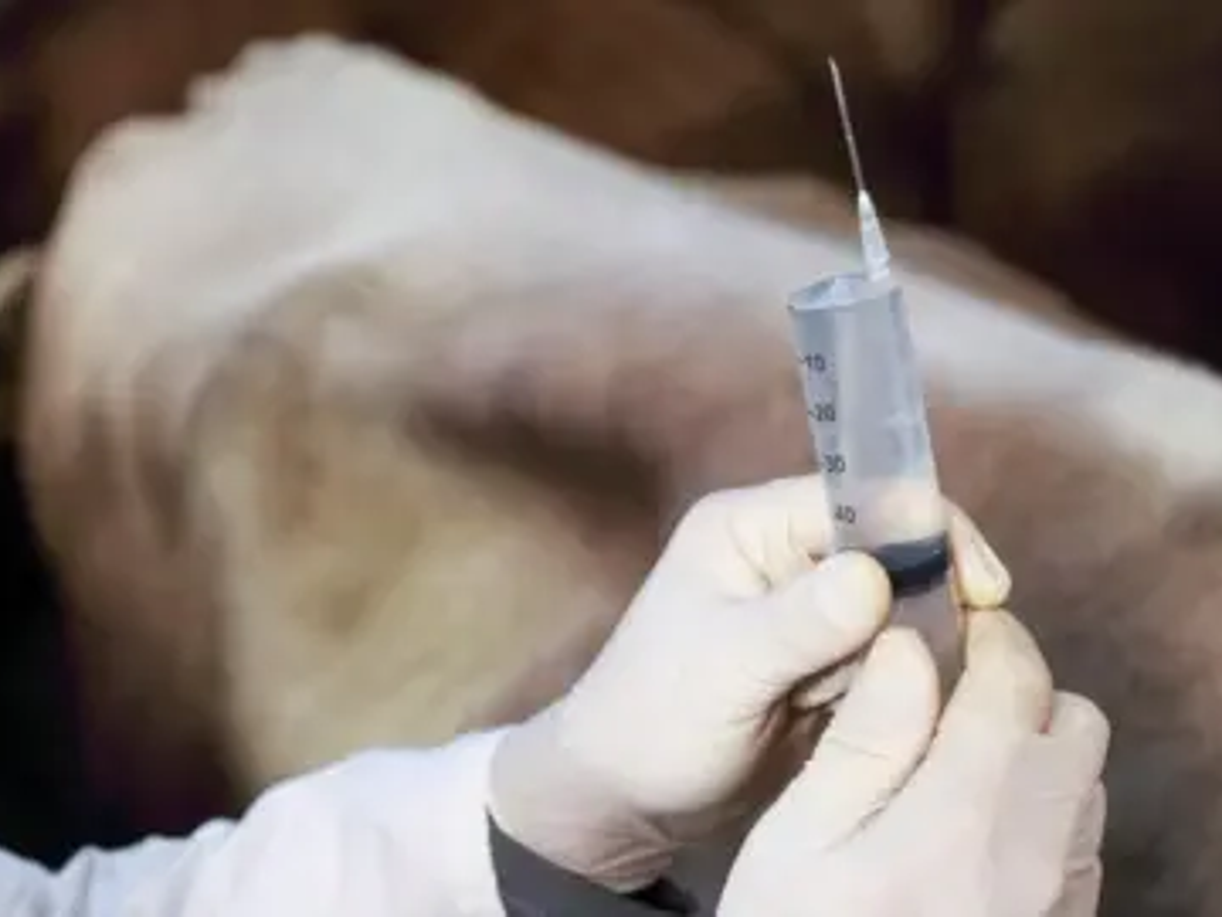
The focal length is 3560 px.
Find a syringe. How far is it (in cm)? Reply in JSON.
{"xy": [877, 429], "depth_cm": 89.7}
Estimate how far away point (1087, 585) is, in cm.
105.9
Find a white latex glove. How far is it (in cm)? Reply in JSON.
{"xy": [704, 680], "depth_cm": 93.9}
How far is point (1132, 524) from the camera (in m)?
1.062
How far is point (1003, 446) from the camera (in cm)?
111.0
